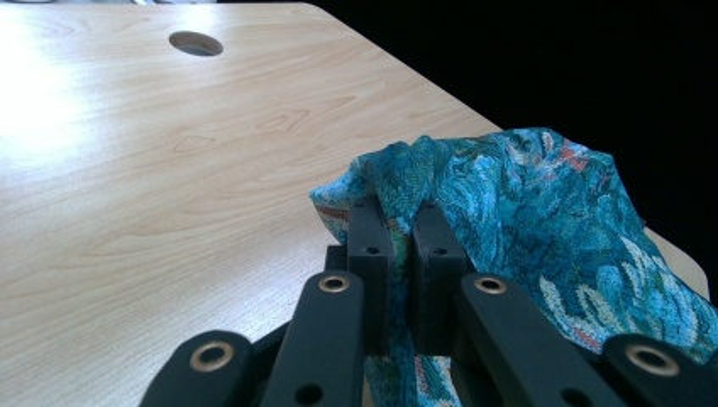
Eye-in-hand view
Report the depth value at point (376, 187). (in centimeters) Answer in JSON.
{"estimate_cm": 10.8}
Tell me the distance from the camera to the cloth at (474, 189). (in centimeters) Answer in JSON.
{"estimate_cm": 15.0}
Find the depth of point (168, 329). (in centimeters) Answer in JSON.
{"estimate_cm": 16.8}
